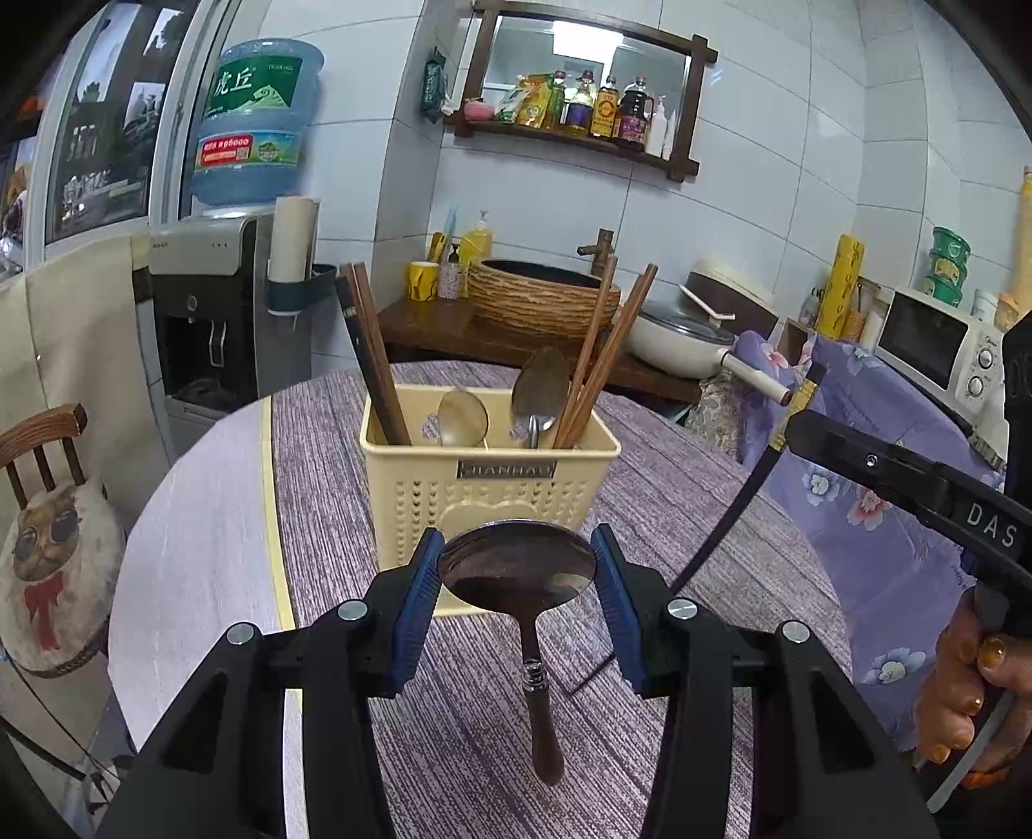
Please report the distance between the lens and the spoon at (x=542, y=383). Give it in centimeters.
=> It's 25.2 centimeters away.
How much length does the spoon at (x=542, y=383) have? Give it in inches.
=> Best guess, 2.2 inches.
